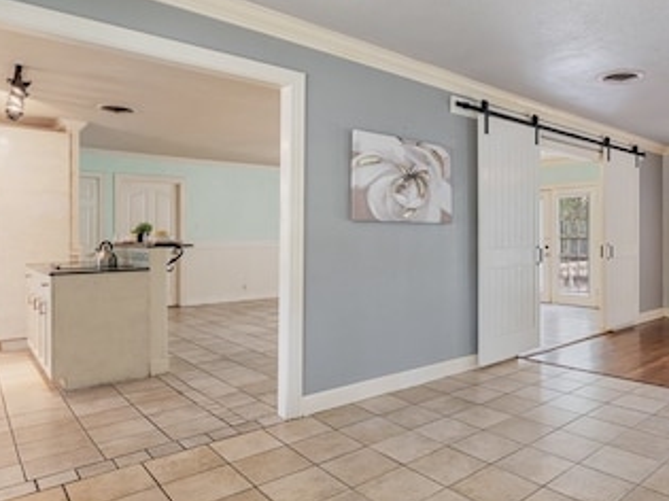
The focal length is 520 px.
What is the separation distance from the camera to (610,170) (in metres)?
5.75

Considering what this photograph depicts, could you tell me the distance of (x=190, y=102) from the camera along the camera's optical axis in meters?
5.40

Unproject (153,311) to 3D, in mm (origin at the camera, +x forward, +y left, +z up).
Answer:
(4834, 1428, -523)

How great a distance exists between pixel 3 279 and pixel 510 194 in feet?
17.2

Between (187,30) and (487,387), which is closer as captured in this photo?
(187,30)

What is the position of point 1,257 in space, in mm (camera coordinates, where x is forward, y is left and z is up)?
(6221, 3249, -92)

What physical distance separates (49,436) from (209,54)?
2403mm

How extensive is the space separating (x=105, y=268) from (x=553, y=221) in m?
6.45

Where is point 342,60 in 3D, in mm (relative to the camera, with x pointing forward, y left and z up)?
(3657, -112, 1301)

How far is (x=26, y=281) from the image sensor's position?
6.17 metres

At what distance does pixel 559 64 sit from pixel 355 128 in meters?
1.65

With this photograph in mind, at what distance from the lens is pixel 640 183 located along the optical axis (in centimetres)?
628

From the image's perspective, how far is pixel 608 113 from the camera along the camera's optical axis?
502 centimetres

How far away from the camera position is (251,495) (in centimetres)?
246

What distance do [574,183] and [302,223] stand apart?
598cm

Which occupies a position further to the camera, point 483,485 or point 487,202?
point 487,202

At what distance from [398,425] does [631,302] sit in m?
4.56

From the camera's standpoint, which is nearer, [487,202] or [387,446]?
[387,446]

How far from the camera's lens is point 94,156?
8.41 metres

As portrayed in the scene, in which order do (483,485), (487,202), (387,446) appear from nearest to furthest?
1. (483,485)
2. (387,446)
3. (487,202)

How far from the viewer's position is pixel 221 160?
9022 millimetres

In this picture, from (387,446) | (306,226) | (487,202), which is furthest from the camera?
(487,202)

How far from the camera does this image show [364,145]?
3.69m
